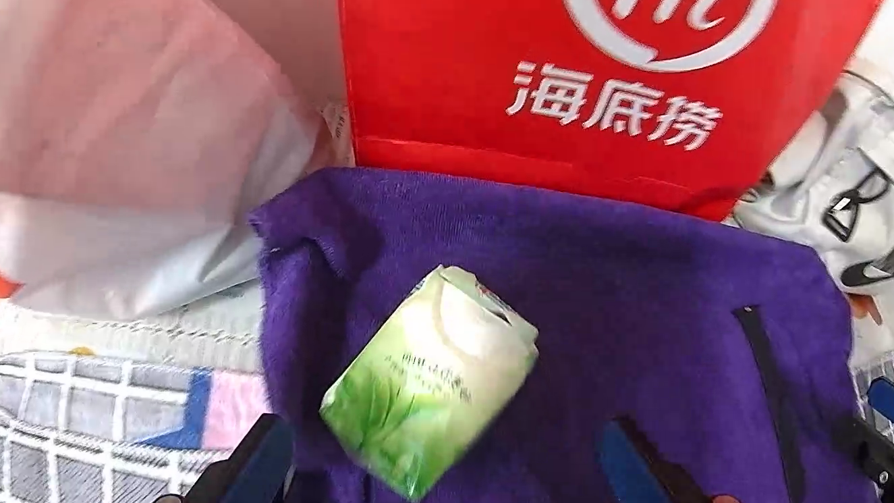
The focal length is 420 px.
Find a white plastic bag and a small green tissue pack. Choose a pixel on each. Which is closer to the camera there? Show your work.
White plastic bag: at (140, 72), depth ≈ 8.5 cm
Small green tissue pack: at (451, 356), depth ≈ 15.0 cm
Depths: 8.5 < 15.0
Closer: white plastic bag
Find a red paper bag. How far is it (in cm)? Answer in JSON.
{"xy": [623, 17], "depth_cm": 11.0}
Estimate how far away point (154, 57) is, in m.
0.087
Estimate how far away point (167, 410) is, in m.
0.158
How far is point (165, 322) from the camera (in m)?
0.176
